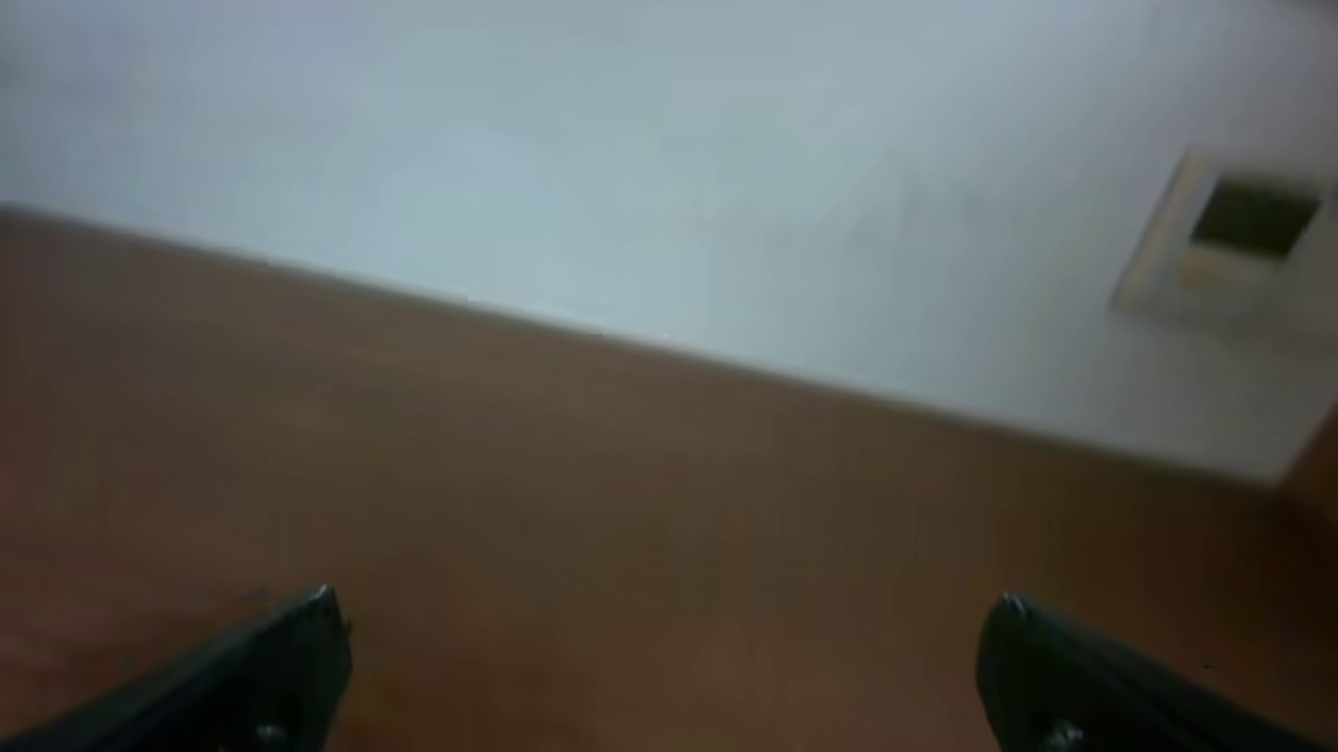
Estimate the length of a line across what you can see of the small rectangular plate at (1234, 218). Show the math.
Real size ≈ 13.1 cm
Opposite edges: (1210, 321), (1241, 168)
Apparent size = √((1241 − 1210)² + (321 − 168)²) = 156 px
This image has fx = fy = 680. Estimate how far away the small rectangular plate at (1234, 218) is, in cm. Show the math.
Depth = focal length × real size / apparent size = 680 × 13.1 / 156 = 57.1 cm
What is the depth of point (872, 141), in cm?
56.6
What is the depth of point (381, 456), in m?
0.424
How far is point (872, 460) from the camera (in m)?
0.539
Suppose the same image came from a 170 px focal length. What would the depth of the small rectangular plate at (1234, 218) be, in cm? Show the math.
Depth = focal length × real size / apparent size = 170 × 13.1 / 156 = 14.3 cm
